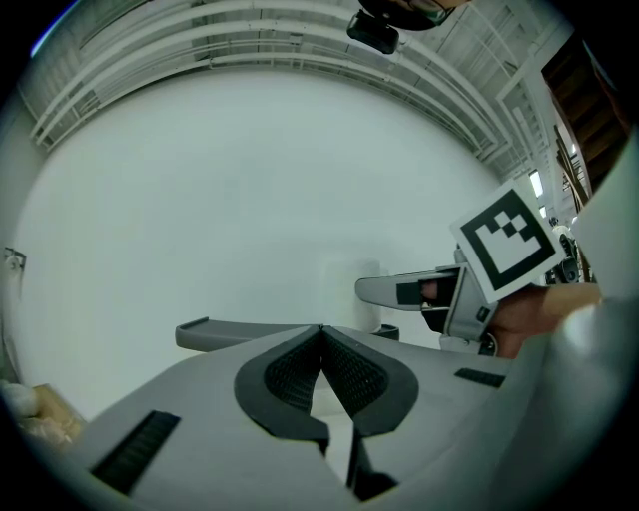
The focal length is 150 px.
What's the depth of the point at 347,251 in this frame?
Maybe 29.1 cm.
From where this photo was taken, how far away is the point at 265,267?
Close to 25.1 cm.
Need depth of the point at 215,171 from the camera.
The depth is 28.5 cm.
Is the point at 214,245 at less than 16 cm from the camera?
no
